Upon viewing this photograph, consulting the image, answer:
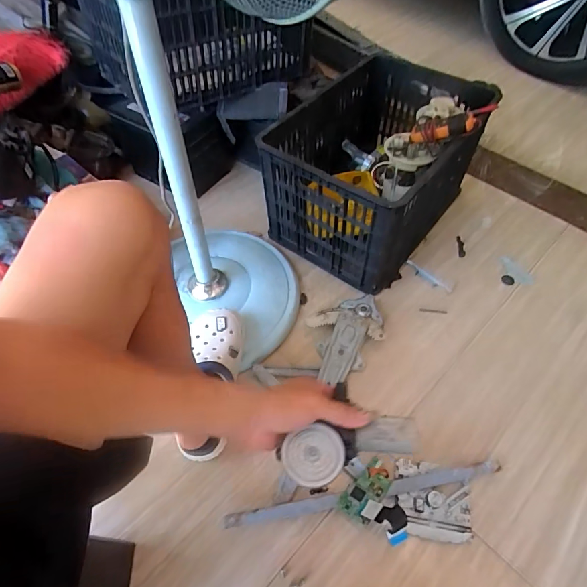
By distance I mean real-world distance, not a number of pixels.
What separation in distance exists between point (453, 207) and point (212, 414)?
0.899 meters

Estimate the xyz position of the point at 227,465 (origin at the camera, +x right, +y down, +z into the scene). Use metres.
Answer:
(-0.112, 0.292, 0.668)

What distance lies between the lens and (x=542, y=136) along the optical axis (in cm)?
123.0

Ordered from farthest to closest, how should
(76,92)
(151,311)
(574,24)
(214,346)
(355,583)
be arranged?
(574,24) → (76,92) → (214,346) → (355,583) → (151,311)

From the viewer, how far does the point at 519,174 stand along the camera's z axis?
1.115 meters

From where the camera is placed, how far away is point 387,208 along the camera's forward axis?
0.669m

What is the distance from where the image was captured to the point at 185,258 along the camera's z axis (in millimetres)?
915

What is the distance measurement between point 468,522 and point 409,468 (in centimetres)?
11.3

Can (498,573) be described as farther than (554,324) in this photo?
No

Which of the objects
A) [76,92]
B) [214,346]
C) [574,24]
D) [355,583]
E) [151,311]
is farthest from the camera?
[574,24]

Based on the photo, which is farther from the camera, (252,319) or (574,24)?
(574,24)

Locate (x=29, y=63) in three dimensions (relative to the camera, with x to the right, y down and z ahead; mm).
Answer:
(-626, -543, 930)

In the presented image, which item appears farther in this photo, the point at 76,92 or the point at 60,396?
the point at 76,92

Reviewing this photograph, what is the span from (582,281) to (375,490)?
0.682 m

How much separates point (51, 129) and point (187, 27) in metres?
0.489

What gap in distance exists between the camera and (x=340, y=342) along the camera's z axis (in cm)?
78.4

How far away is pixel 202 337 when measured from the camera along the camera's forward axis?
729 mm

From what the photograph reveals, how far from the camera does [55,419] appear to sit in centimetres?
31.6

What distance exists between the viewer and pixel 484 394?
29.24 inches

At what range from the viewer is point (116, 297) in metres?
0.363

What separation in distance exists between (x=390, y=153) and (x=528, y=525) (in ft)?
2.359

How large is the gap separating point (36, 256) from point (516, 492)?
0.751 m

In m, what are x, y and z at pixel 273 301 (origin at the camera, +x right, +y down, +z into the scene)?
(-0.044, 0.018, 0.839)
